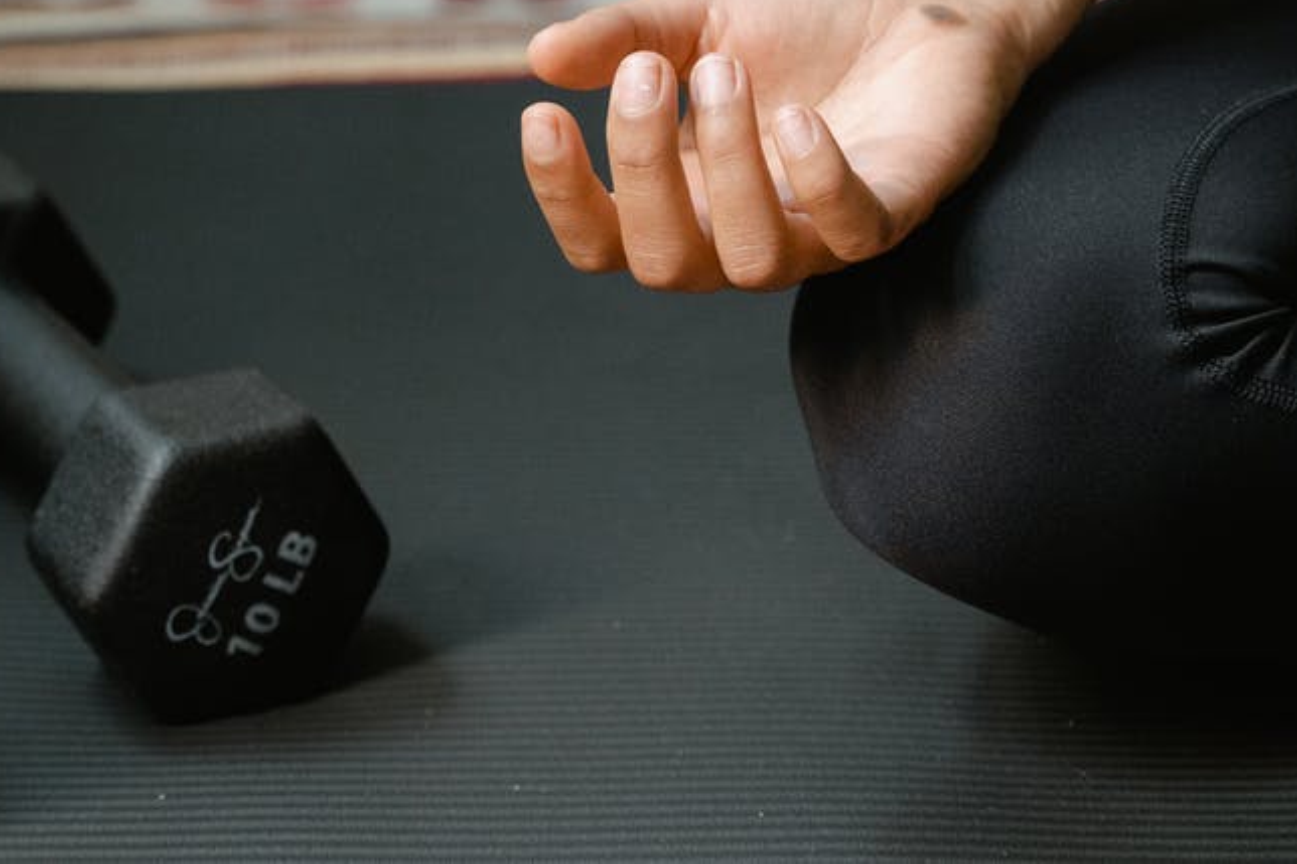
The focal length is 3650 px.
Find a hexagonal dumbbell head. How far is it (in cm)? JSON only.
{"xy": [208, 542], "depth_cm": 85.2}
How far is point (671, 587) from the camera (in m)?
0.915
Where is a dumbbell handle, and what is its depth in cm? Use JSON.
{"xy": [15, 363], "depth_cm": 95.1}
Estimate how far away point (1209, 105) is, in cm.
83.0
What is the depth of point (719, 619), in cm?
90.0
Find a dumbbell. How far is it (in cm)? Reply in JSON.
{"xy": [117, 462], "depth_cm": 85.8}
